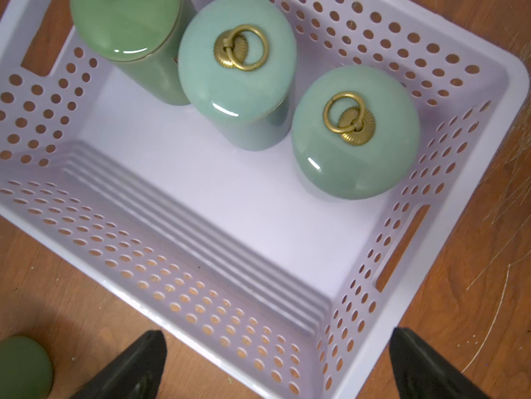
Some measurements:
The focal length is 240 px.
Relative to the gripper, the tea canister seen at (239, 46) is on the left.
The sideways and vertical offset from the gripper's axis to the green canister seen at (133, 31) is 9.7 cm left and 11.5 cm up.
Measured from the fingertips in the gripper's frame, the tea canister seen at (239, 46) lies 2.5 cm left, 10.5 cm up and 10.3 cm forward.
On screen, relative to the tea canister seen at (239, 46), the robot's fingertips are lower.
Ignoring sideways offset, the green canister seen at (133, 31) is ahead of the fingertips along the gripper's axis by 12.3 cm.
